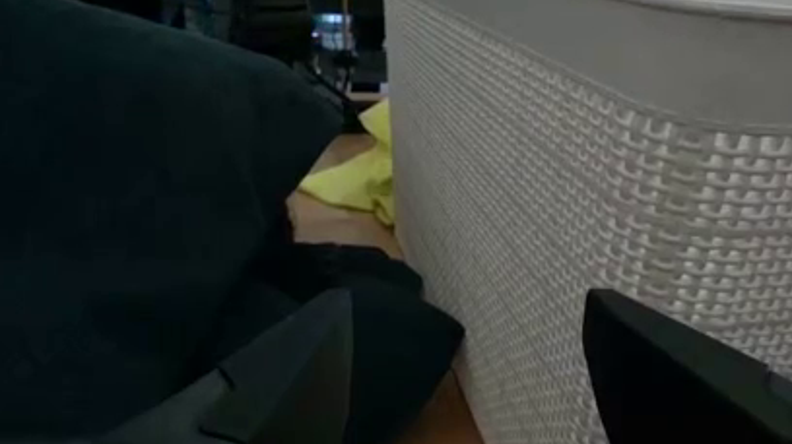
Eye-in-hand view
the white bin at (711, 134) horizontal offset from tool tip - Right 5.4 centimetres
the white bin above/below tool axis (wrist cam) - Up 2.4 centimetres
the white bin ahead of fingertips along the tool axis - 3.4 centimetres
